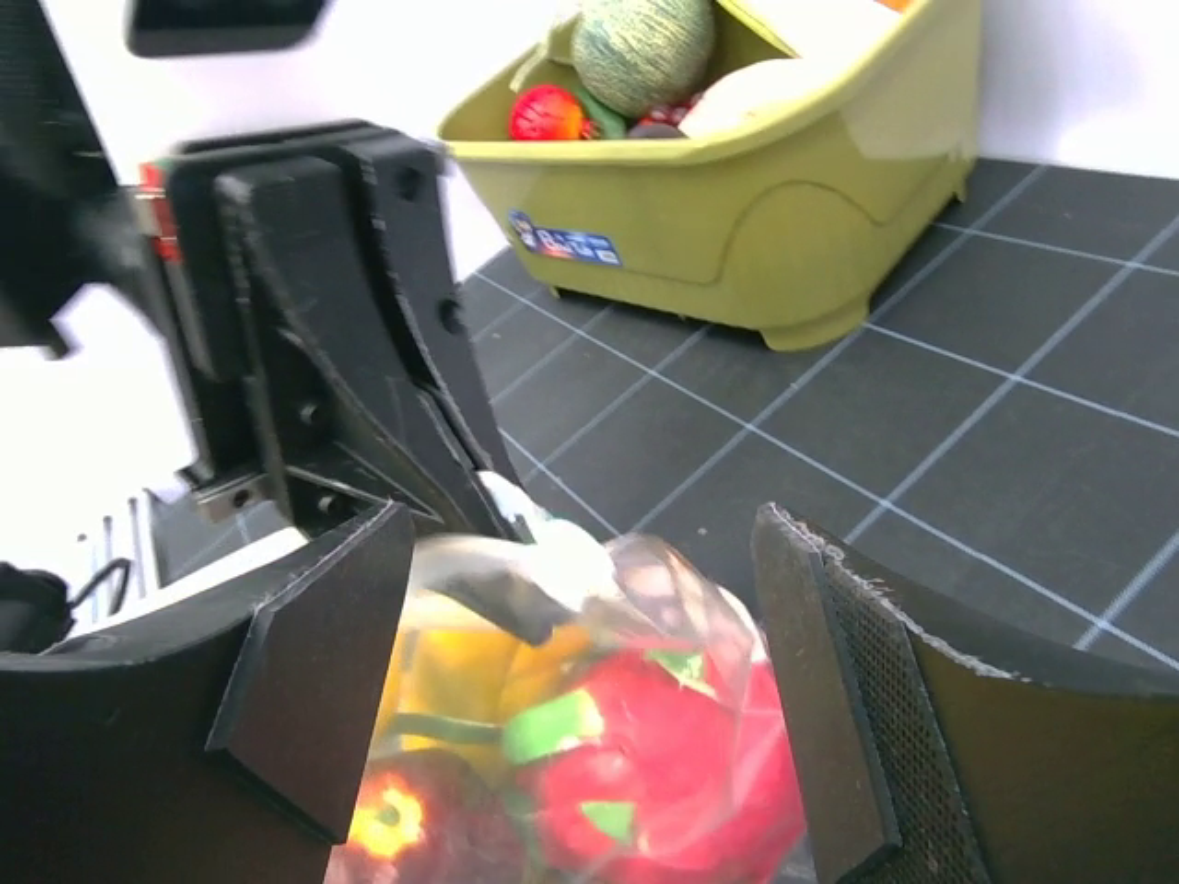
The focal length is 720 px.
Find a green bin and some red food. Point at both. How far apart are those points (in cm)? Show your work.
Green bin: pixel (767, 225), depth ≈ 40.7 cm
Red food: pixel (710, 765), depth ≈ 23.1 cm
Gap across the image ≈ 23.4 cm
Depth gap = 40.7 − 23.1 = 17.6 cm
Total distance = √(gap across the image² + depth gap²) = √(23.4² + 17.6²) = 29.3 cm
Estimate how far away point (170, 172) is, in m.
0.142
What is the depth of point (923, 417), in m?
0.407
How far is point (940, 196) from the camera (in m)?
0.479
